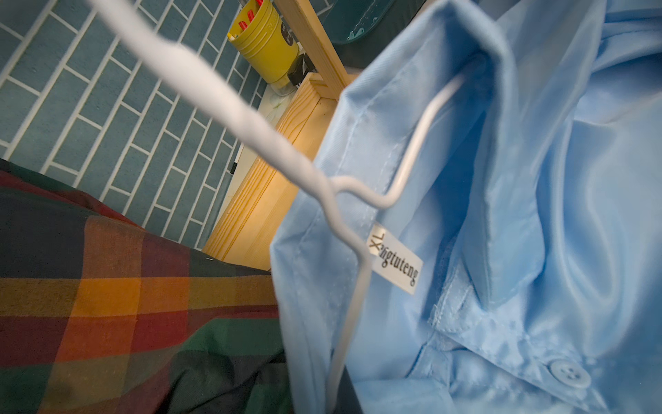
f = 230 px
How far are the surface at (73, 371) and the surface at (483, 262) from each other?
11.8 inches

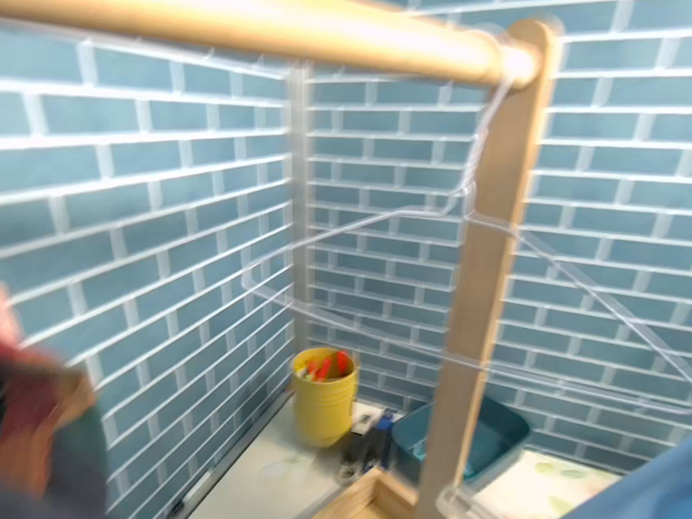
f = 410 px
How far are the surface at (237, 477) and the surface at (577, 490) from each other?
22.7 inches

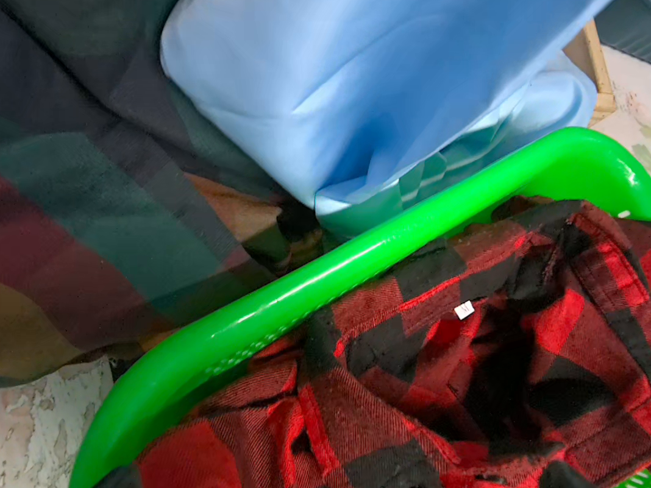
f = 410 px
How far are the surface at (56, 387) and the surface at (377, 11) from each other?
9.4 inches

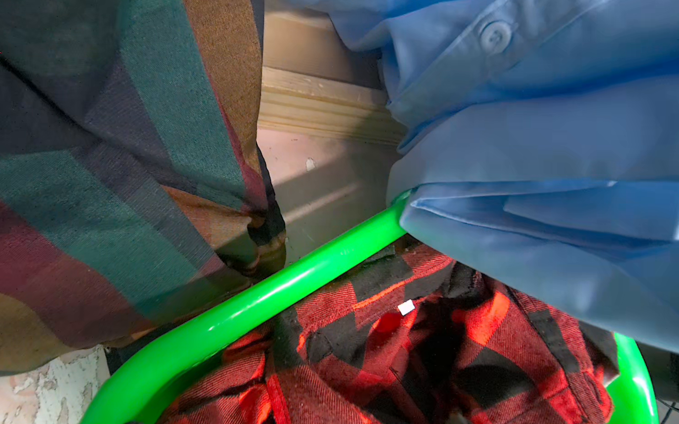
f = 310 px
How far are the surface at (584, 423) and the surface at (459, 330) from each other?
3.0 inches

